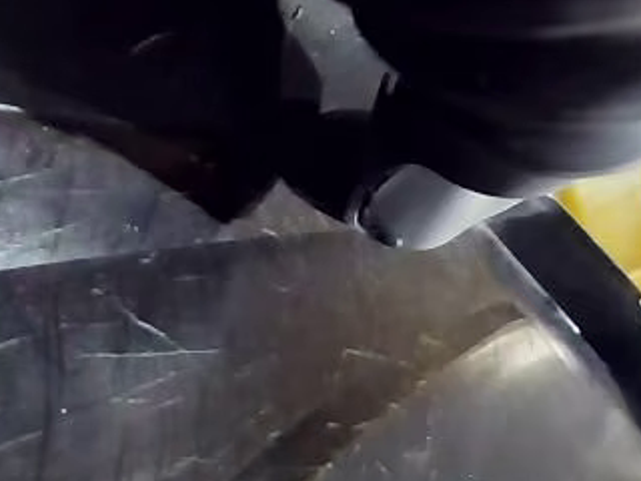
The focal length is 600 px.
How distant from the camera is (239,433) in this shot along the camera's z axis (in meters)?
0.103

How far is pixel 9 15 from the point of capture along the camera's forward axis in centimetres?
8.8

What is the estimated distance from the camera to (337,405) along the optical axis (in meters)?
0.120

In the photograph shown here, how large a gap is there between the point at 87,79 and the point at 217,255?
0.126 ft

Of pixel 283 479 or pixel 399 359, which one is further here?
pixel 399 359

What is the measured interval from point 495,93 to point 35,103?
0.226 ft

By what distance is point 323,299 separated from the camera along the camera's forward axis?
126 millimetres

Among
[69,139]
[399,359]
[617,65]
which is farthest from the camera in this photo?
[399,359]

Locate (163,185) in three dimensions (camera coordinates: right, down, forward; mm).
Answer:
(-28, -10, 104)

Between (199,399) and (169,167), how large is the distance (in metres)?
0.040

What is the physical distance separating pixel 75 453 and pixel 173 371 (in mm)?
20

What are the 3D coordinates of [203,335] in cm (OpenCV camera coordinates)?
(-2.0, 1.6, 10.4)

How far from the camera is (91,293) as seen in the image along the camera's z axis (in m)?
0.092

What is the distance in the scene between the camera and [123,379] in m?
0.092

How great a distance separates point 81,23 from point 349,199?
5.9 centimetres

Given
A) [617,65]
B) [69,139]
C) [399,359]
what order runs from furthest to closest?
[399,359] > [69,139] > [617,65]

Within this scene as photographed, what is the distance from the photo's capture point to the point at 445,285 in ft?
0.530

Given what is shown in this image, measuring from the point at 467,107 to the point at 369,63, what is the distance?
5.1cm

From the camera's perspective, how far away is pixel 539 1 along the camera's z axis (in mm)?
74

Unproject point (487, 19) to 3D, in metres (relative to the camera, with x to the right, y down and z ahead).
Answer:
(0.022, -0.029, 0.079)

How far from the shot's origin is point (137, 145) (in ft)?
0.331

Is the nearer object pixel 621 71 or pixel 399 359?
pixel 621 71

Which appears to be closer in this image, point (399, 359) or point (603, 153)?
point (603, 153)
